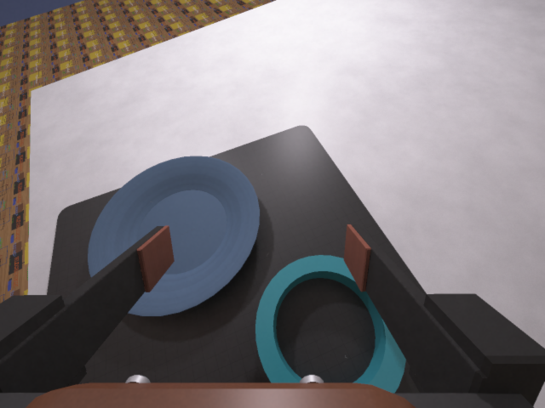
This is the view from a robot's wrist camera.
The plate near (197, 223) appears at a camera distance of 0.234 m.
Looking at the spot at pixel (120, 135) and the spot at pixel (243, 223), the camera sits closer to the spot at pixel (243, 223).
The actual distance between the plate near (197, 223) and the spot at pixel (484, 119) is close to 0.353 m.
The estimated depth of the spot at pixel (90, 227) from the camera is 0.249 m.
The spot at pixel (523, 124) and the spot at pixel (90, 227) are 0.501 m apart.
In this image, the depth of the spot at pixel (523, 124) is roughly 0.265 m.
